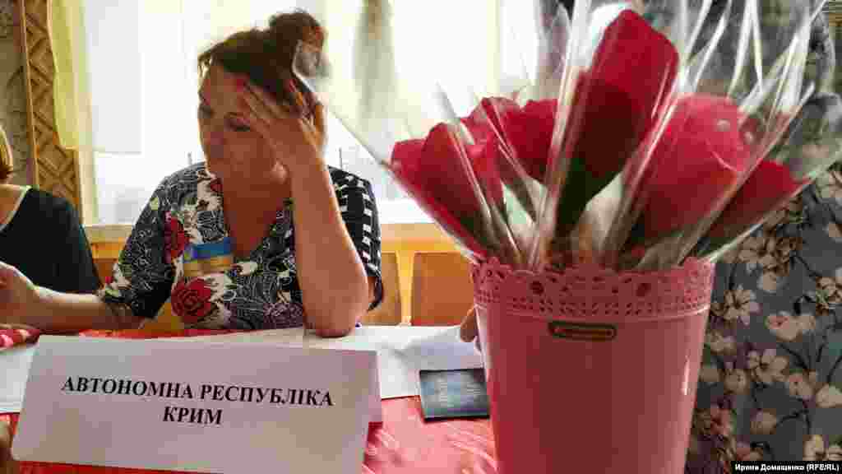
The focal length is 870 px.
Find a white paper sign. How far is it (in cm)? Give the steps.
Location: (196, 406)
Edges: (25, 401), (368, 409)
Apparent span = √((368 − 25)² + (409 − 401)²) = 343 px
Physical span ≈ 29.1 cm
Depth = focal length × physical span / apparent span = 870 × 29.1 / 343 = 73.8 cm
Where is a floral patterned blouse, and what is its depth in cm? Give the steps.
Location: (210, 264)
Edges: (113, 269), (379, 239)
Apparent span = √((379 − 113)² + (269 − 239)²) = 268 px
Physical span ≈ 45.3 cm
Depth = focal length × physical span / apparent span = 870 × 45.3 / 268 = 147.1 cm
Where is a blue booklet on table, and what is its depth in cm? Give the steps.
Location: (454, 394)
Edges: (420, 392), (488, 396)
Apparent span = √((488 − 420)² + (396 − 392)²) = 68 px
Physical span ≈ 6.9 cm
Depth = focal length × physical span / apparent span = 870 × 6.9 / 68 = 88.3 cm
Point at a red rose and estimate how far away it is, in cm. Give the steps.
Location: (614, 108)
Edges: (562, 231), (647, 24)
Apparent span = √((647 − 562)² + (231 − 24)²) = 224 px
Physical span ≈ 13.6 cm
Depth = focal length × physical span / apparent span = 870 × 13.6 / 224 = 52.8 cm
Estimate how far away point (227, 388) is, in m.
0.737
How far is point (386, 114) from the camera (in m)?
0.591
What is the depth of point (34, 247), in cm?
190.3
